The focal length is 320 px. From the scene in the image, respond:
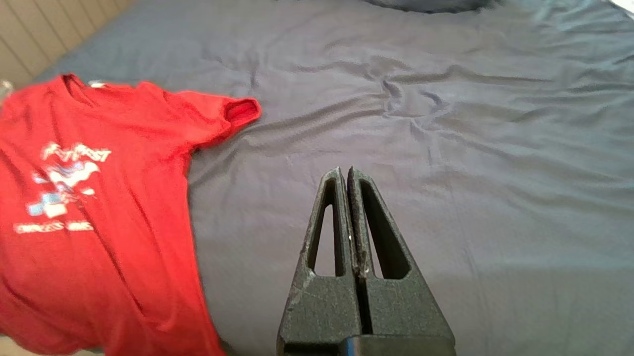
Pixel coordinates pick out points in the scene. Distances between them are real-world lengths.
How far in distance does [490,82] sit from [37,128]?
88.0 cm

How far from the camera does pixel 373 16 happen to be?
2.854 ft

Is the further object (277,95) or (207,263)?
(277,95)

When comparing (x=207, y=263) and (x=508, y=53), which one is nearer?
(x=207, y=263)

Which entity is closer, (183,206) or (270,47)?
(183,206)

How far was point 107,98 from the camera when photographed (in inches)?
25.00

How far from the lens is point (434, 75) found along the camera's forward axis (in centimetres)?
66.7

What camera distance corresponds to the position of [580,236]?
0.408 metres

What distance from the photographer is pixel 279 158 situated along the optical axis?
1.744 ft

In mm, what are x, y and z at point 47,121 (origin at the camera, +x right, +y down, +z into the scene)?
(-506, -108, 588)

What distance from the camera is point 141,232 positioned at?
0.441m

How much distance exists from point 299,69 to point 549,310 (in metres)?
0.609

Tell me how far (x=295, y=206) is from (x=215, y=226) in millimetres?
117

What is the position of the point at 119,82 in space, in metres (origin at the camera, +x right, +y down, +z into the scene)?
(-0.433, -0.211, 0.687)

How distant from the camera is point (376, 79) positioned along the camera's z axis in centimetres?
67.6

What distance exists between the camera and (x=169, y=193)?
471 millimetres

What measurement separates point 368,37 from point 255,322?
2.300 ft

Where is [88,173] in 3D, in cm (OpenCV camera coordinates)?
(-36.8, -1.0, 50.5)

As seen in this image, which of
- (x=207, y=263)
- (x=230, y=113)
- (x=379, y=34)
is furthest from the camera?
(x=379, y=34)

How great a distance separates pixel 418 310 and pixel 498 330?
36.4cm

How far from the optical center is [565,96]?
597 mm

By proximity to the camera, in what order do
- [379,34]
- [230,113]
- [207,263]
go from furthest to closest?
[379,34] > [230,113] > [207,263]

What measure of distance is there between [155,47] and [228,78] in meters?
0.246
